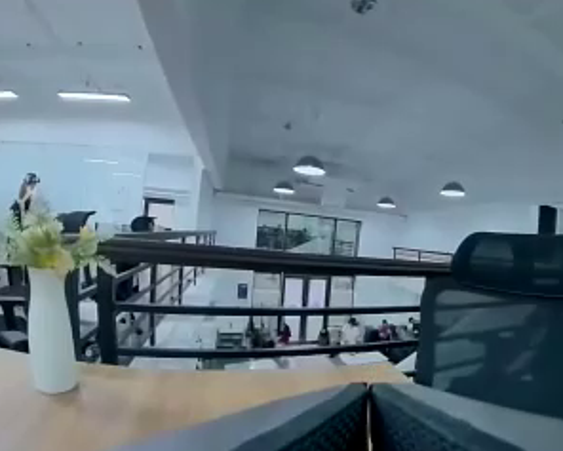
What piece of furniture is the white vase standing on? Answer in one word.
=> Table
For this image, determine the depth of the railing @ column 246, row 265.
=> 1.09 m.
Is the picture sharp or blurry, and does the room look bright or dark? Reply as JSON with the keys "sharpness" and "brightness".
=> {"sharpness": "blurry", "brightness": "bright"}
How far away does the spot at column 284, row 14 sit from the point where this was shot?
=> 2.74 m.
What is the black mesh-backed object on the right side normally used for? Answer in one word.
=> Sitting
